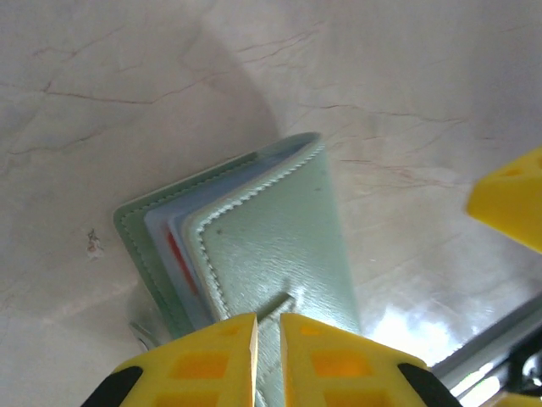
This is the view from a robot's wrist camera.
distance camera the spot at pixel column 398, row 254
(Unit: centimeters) 18.5 centimeters
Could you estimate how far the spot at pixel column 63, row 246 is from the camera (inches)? 4.5 inches
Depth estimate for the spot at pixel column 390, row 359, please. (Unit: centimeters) 6.5 centimeters
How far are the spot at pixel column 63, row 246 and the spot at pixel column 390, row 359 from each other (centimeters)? 10.7 centimeters
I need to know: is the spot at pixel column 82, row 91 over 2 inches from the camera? yes
